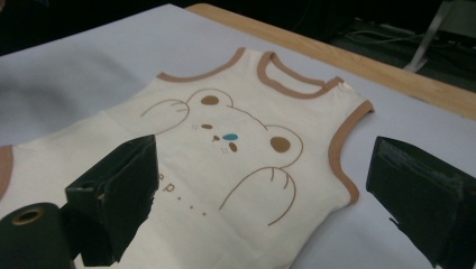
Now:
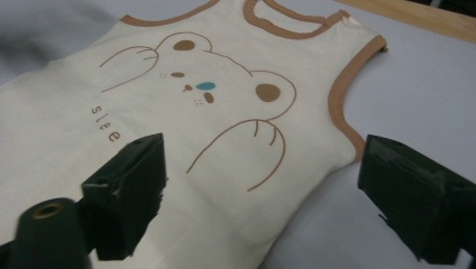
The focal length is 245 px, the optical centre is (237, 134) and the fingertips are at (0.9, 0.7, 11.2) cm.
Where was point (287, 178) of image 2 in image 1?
[298, 216]
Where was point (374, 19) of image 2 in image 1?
[364, 83]
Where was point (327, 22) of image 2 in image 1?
[326, 87]
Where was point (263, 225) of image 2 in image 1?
[282, 252]
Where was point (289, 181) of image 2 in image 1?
[299, 218]
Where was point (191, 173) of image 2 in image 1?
[223, 210]
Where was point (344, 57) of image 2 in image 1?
[340, 117]
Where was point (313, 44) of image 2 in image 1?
[315, 104]
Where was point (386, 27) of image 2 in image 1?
[374, 90]
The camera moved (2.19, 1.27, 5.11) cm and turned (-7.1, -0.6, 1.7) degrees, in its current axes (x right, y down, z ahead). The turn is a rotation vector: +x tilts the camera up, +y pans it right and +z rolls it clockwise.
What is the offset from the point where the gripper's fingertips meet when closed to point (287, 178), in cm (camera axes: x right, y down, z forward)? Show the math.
Match in image 1: (298, 216)
Lens distortion: small
With the camera's turn undone = (298, 216) rotated by (7.1, 0.6, -1.7) degrees = (301, 182)
Disparity in x = 301 - 287 = 14 px
Pixels from centre = 301 - 237 = 64 px
Depth = (focal length · move right - pixels from centre · move ahead) / disparity = (245 · 2.19 - 64 · 5.11) / 14 = (536.55 - 327.04) / 14 = 209.51 / 14 = 15.0 cm
Right of the camera = (x - centre x) · depth / focal length = (287 - 237) · 15.0 / 245 = 3.1 cm
Down from the camera = (y - centre y) · depth / focal length = (178 - 134) · 15.0 / 245 = 2.7 cm
From the fingertips = (right, down, depth) - fingertips = (3.1, 2.7, 15.0) - (0.9, 0.7, 11.2) = (2.2, 2.0, 3.8) cm
Between the fingers? no
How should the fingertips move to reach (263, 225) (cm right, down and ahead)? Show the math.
Match in image 1: (282, 252)
Lens distortion: small
With the camera's turn undone = (282, 252) rotated by (7.1, 0.6, -1.7) degrees = (285, 215)
Disparity in x = 285 - 263 = 22 px
Pixels from centre = 285 - 237 = 48 px
Depth = (focal length · move right - pixels from centre · move ahead) / disparity = (245 · 2.19 - 48 · 5.11) / 22 = (536.55 - 245.28) / 22 = 291.27 / 22 = 13.2 cm
Right of the camera = (x - centre x) · depth / focal length = (263 - 237) · 13.2 / 245 = 1.4 cm
Down from the camera = (y - centre y) · depth / focal length = (225 - 134) · 13.2 / 245 = 4.9 cm
From the fingertips = (right, down, depth) - fingertips = (1.4, 4.9, 13.2) - (0.9, 0.7, 11.2) = (0.5, 4.2, 2.0) cm
Between the fingers? no
